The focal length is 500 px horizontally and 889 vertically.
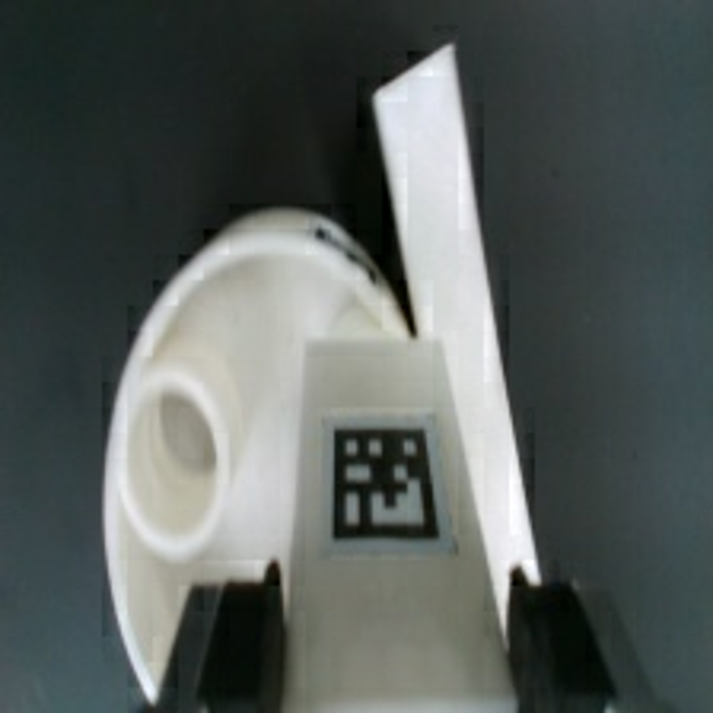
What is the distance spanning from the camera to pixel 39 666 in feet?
0.622

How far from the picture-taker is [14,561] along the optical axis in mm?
183

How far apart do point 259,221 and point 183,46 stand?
0.039 metres

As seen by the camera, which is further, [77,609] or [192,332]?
[77,609]

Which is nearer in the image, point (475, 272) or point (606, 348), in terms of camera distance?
point (475, 272)

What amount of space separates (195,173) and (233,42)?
2.7cm

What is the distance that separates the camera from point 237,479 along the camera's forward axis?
0.175 metres

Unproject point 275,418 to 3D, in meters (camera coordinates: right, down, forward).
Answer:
(-0.030, 0.013, 0.173)

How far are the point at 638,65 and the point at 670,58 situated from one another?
1.0 centimetres

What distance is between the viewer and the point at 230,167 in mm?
165

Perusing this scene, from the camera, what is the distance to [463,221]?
13.8 centimetres

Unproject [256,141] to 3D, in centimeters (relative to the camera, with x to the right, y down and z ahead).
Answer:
(-3.4, -3.8, 16.4)

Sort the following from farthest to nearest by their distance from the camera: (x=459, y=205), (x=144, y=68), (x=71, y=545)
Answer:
(x=71, y=545) → (x=144, y=68) → (x=459, y=205)

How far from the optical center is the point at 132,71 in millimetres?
161

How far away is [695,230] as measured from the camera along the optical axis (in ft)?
0.562

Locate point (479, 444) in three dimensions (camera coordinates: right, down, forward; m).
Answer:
(0.034, 0.015, 0.147)

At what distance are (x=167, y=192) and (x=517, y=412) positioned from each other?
0.417 feet

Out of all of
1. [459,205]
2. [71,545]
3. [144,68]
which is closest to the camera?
[459,205]

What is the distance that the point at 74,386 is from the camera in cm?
17.4

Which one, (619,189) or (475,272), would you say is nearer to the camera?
(475,272)

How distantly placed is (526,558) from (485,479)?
0.066 ft

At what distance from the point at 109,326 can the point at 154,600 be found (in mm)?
54

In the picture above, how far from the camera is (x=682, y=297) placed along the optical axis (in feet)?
0.572
